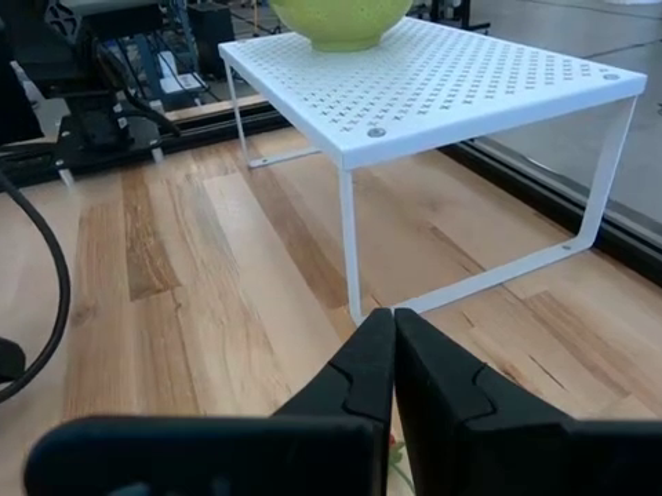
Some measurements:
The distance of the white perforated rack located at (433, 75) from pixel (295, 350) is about 0.217m.
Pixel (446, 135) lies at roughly 0.242m from the camera.
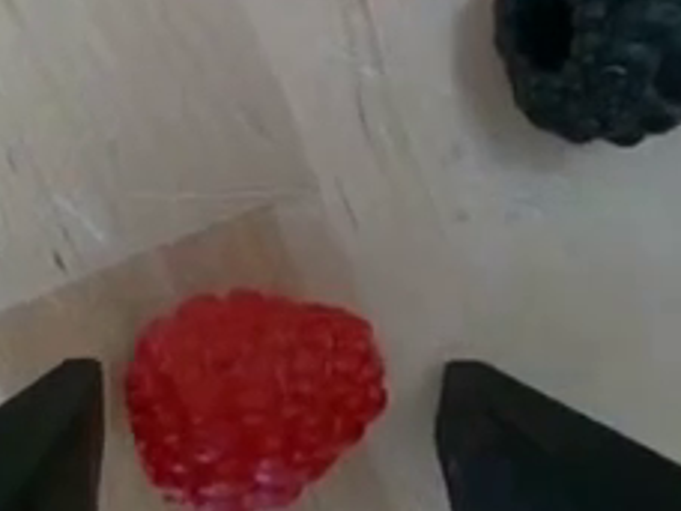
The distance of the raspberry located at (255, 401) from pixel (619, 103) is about 0.041m.
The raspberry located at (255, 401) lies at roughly 0.089m from the camera.
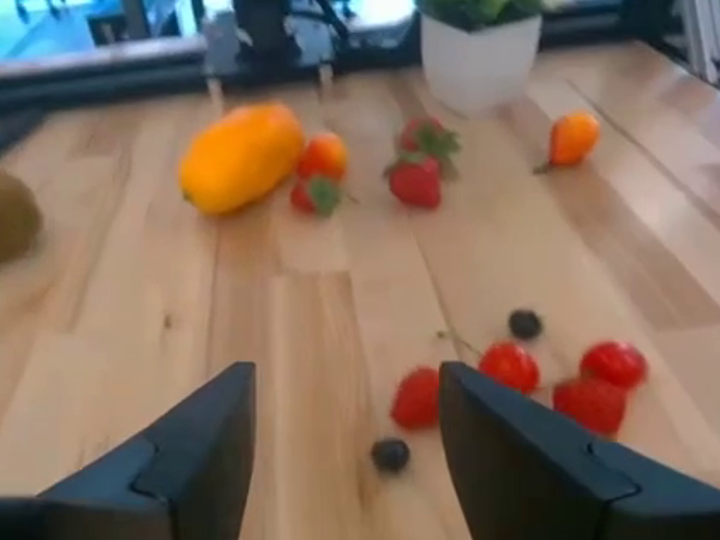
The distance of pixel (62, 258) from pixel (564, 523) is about 0.352m.
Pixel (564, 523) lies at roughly 0.066m from the camera.
